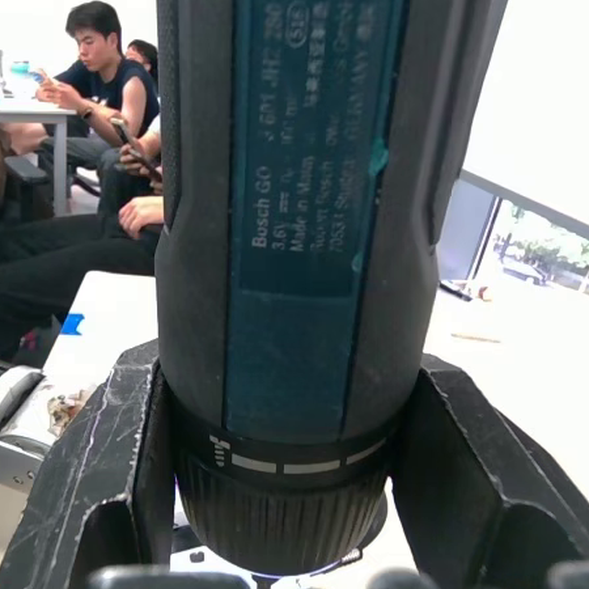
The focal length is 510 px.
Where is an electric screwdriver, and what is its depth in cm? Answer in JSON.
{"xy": [318, 104], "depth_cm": 5.3}
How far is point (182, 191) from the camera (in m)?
0.06
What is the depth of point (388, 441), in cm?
7.5
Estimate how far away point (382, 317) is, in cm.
6.1
